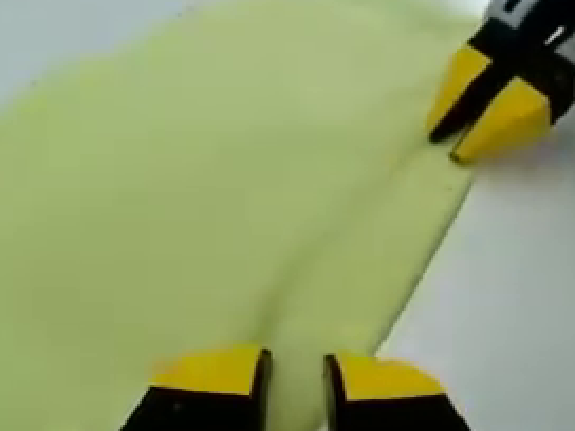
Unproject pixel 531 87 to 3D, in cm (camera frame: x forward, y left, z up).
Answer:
(17.3, -10.9, 5.4)

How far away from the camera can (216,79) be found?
8.96 inches

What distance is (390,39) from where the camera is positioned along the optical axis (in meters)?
0.265

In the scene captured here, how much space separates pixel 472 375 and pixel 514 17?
0.169 meters

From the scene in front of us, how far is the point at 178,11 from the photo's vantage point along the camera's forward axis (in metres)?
0.307

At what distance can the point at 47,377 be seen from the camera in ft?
0.382

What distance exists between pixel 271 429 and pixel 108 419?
45 mm

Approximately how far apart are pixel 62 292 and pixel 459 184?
16.3 cm

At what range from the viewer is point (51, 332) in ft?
0.414

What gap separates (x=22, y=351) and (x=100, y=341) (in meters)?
0.028

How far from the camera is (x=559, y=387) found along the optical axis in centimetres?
12.1

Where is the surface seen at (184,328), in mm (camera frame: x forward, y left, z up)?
(135, 32, -36)

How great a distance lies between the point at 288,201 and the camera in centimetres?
17.4

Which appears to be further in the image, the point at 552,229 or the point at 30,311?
the point at 552,229

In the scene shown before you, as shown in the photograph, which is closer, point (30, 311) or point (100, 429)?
point (100, 429)

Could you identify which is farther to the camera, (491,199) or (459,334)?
(491,199)

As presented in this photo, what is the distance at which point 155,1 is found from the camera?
32.7 centimetres

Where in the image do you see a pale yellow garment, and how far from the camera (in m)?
(178,197), 0.170 m
